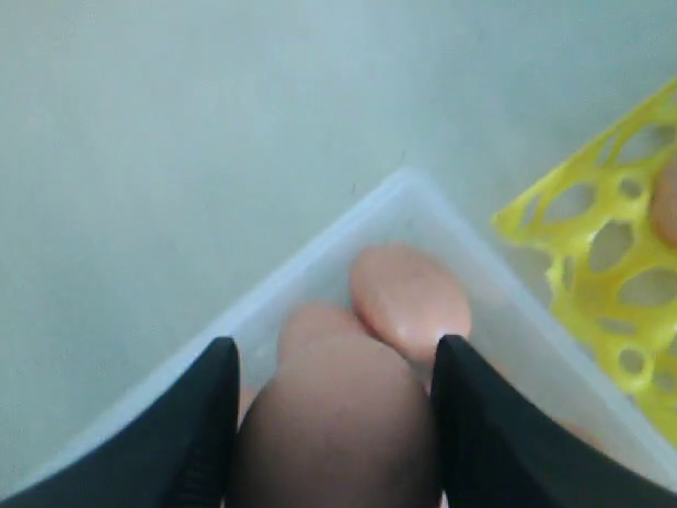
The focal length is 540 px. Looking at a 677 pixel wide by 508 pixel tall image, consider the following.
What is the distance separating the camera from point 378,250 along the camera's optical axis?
23.2 cm

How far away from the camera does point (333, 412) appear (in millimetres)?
96

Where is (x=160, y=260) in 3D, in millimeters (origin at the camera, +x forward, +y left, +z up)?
(277, 91, -3)

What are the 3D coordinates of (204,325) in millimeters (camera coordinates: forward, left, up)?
(268, 66, -35)

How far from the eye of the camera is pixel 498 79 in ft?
0.957

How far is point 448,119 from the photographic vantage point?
288 mm

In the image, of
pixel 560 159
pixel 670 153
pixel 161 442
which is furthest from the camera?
pixel 560 159

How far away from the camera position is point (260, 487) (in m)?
0.093

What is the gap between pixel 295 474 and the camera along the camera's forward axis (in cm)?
9.1

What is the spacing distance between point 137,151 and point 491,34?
0.205 meters

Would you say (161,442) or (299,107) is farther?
(299,107)

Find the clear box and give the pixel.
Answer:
(321, 251)

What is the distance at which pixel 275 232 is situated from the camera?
27.8 cm

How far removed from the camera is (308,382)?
0.326ft

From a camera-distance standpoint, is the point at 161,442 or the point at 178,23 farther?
the point at 178,23

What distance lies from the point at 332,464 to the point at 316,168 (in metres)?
0.210

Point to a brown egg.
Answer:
[336, 435]

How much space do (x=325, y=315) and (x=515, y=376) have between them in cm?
9.7

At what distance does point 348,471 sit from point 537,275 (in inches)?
7.84
